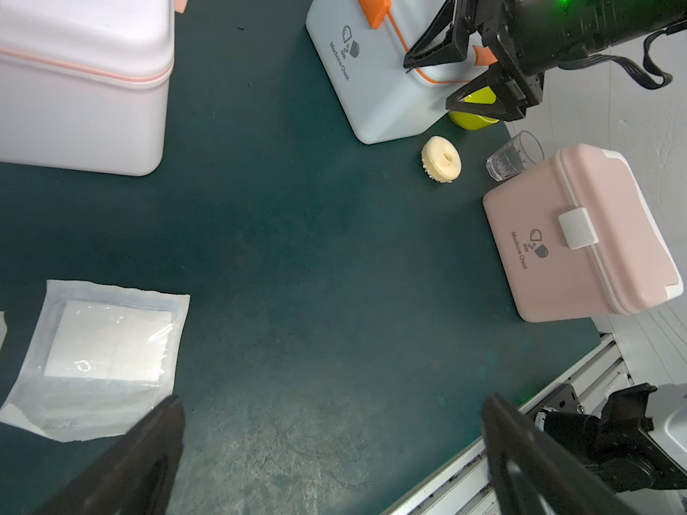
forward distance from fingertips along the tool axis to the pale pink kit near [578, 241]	12 inches
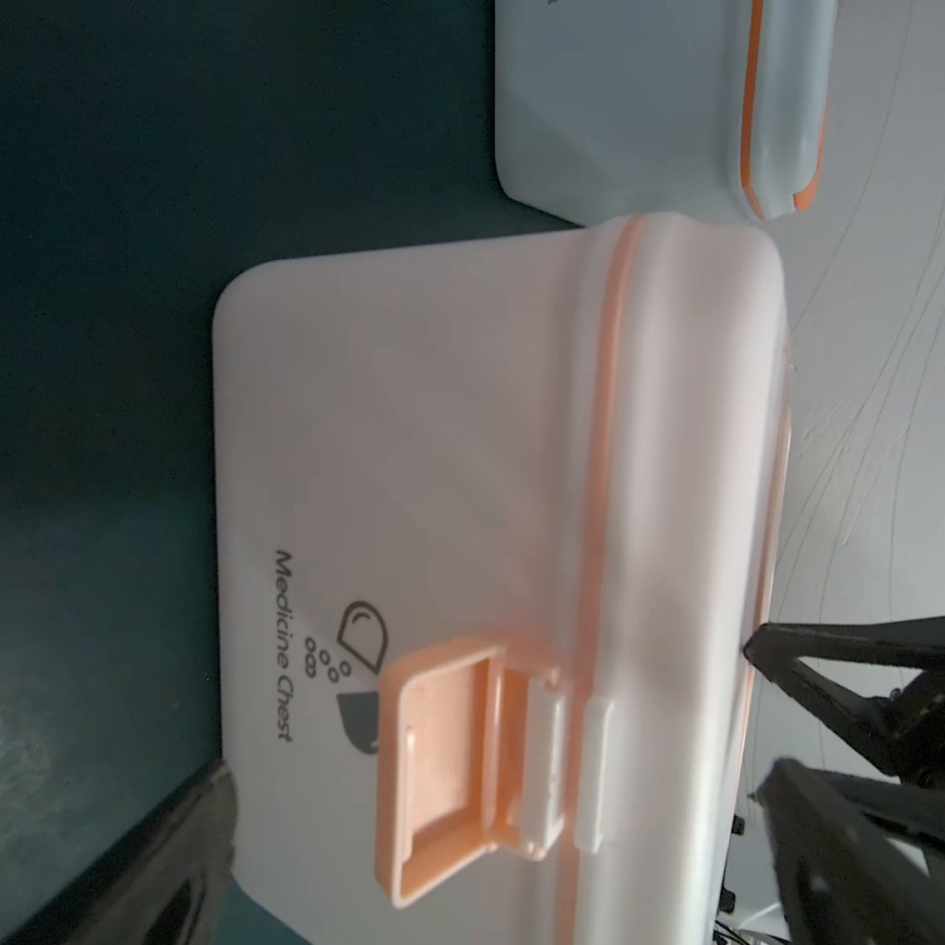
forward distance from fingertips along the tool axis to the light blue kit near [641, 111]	9 inches
